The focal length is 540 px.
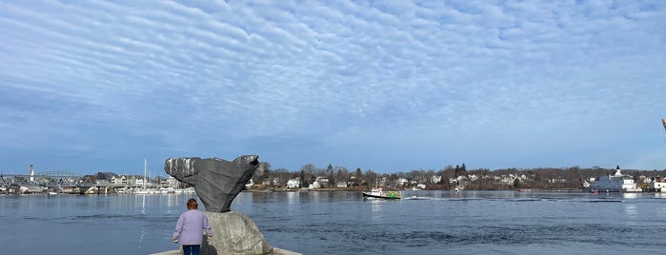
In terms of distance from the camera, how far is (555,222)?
45.8 metres

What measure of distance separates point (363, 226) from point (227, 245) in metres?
24.8

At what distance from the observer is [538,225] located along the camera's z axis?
42719 millimetres

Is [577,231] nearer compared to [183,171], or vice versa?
[183,171]

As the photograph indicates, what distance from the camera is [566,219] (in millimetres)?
49625

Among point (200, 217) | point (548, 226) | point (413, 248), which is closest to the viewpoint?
point (200, 217)

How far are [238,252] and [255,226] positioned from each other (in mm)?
1110

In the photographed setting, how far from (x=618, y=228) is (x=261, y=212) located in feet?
121

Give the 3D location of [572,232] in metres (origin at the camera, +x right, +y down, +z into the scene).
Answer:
(16.08, 7.08, 36.12)

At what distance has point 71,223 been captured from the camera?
43750 millimetres

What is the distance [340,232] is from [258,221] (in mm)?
13389

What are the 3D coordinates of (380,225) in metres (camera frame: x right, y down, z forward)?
(3.80, 7.79, 42.88)

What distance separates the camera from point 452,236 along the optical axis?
33406 millimetres

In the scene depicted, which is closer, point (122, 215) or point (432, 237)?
point (432, 237)

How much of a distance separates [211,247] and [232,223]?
39.7 inches

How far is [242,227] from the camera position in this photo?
17.1 metres

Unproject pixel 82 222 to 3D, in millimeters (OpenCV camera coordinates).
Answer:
(-20954, 7928, 44938)

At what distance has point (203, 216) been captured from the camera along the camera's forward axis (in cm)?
1230

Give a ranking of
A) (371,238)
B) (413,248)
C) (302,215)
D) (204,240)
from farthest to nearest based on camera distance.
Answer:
(302,215)
(371,238)
(413,248)
(204,240)

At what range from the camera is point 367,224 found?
43812 mm

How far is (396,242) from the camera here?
98.1 feet

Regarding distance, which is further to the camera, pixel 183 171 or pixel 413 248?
pixel 413 248

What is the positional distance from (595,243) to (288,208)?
46.0m
